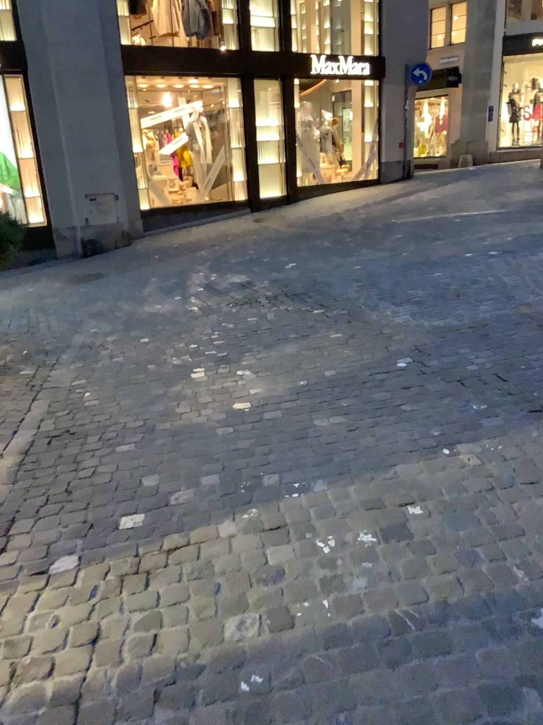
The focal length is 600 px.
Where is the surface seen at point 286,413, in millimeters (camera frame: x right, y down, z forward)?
(83, 319, 3266)

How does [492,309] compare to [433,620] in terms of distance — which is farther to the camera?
[492,309]

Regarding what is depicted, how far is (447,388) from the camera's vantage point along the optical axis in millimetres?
3312

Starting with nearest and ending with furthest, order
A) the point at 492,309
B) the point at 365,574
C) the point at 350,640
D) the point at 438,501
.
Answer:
the point at 350,640 → the point at 365,574 → the point at 438,501 → the point at 492,309

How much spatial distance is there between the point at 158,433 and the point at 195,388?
0.65 metres

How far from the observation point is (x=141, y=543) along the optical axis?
2.25 m

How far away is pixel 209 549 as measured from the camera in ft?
7.10

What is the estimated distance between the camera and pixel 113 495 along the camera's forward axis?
2.63 m

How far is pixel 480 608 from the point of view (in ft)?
5.63

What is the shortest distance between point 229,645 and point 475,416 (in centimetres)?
174

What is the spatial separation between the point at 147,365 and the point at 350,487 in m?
2.36

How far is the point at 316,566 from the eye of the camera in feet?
6.55

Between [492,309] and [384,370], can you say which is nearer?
[384,370]

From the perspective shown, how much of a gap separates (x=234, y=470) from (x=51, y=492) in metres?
0.84

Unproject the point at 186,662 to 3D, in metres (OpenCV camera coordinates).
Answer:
(-0.23, 0.85, 1.66)

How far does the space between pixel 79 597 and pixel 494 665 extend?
129cm

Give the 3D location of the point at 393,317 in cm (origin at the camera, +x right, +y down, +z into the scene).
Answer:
(98, -30, 482)

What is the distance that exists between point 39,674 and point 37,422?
2.12 meters

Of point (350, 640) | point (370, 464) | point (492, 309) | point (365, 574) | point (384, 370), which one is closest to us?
point (350, 640)

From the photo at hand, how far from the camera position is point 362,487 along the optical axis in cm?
244

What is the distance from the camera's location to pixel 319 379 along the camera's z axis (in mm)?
3699

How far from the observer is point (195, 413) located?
3.43 m
